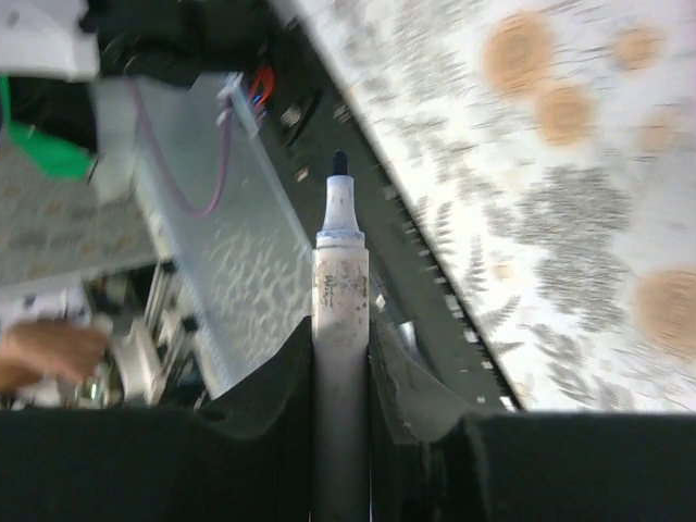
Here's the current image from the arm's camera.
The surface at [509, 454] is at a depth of 32 millimetres.
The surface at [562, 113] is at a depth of 229 millimetres.
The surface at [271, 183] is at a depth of 464 millimetres.
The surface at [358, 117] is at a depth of 347 millimetres.
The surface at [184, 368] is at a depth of 869 millimetres.
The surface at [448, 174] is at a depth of 292 millimetres.
